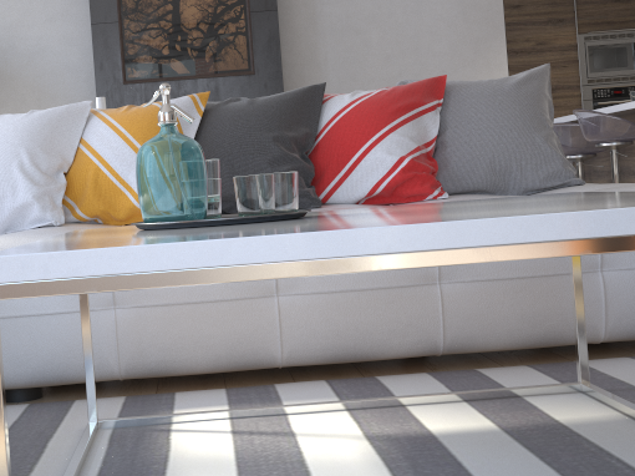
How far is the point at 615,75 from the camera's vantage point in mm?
9442

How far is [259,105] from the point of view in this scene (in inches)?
138

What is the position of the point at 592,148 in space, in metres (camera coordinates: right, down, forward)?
(1.71, -0.56, 7.11)

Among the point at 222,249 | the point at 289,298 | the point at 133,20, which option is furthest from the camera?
the point at 133,20

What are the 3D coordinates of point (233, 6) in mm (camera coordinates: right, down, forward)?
(-669, -1844, 8736)

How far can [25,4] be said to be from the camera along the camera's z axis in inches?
350

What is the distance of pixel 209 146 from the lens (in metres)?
3.44

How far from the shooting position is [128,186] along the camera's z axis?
333cm

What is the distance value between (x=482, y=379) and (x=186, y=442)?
83cm

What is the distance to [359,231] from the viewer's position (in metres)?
1.33

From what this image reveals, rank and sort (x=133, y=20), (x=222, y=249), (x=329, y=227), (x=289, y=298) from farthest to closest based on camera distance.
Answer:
1. (x=133, y=20)
2. (x=289, y=298)
3. (x=329, y=227)
4. (x=222, y=249)

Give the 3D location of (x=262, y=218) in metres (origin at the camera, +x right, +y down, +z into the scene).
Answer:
(-0.09, -0.03, 1.88)

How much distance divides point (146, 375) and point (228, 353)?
219 mm

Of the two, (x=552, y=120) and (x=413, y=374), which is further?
(x=552, y=120)

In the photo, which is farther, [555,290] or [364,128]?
[364,128]

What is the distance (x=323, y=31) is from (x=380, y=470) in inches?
297

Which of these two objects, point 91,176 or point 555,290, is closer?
point 555,290

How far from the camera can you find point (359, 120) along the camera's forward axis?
3.49 meters

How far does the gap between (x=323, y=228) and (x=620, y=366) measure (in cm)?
156

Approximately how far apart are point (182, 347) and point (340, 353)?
1.31 ft

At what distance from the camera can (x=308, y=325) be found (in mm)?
2802

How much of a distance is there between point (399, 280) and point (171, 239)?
1.48m

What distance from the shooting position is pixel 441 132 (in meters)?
3.58
